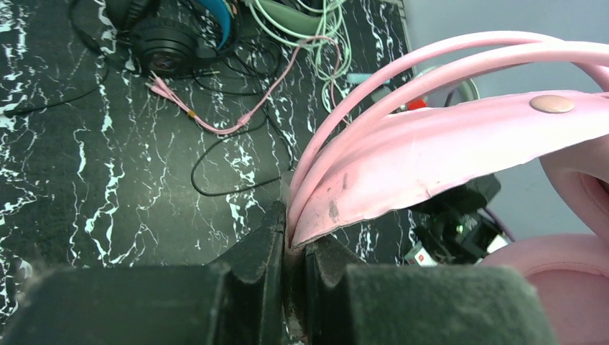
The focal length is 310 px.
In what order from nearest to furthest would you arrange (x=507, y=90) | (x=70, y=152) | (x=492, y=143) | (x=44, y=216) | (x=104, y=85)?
1. (x=492, y=143)
2. (x=44, y=216)
3. (x=70, y=152)
4. (x=104, y=85)
5. (x=507, y=90)

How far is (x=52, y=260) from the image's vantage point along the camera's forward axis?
0.431 metres

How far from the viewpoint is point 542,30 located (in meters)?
0.608

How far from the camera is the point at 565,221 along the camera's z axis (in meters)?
0.595

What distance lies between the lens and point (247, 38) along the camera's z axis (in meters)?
0.637

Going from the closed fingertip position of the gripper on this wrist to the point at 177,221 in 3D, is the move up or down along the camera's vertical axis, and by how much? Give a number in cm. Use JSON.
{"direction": "down", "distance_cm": 5.8}

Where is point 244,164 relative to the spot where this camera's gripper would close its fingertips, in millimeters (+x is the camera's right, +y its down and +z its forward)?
(-99, -39, 432)

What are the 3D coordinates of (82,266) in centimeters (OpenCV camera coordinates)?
(-31.3, 13.1, 44.4)

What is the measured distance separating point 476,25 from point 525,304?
2.892ft

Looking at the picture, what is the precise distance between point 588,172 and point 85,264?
1.807 feet

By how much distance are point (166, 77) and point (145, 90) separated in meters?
0.043

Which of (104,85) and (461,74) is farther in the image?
(104,85)

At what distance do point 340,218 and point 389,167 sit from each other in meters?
0.023

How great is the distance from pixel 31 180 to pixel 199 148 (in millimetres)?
241

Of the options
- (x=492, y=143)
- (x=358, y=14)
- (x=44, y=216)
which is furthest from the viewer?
(x=358, y=14)

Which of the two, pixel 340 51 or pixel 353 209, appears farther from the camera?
pixel 340 51

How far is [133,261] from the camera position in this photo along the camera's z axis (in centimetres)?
47.3

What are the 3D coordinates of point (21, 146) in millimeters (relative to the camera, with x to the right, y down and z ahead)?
(-400, -42, 441)

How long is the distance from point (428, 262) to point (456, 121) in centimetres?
64.7

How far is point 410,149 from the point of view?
3.98 inches

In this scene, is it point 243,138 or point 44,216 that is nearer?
point 44,216

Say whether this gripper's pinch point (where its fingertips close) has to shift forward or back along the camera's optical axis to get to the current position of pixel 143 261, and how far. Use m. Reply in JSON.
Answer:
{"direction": "forward", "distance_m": 0.329}

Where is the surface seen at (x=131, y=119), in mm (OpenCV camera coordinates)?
(-279, -93, 512)

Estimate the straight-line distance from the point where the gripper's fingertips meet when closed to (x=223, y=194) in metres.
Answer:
0.424

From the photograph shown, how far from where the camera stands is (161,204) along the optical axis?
50.6 cm

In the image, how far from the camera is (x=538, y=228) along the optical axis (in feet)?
2.086

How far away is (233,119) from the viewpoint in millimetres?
589
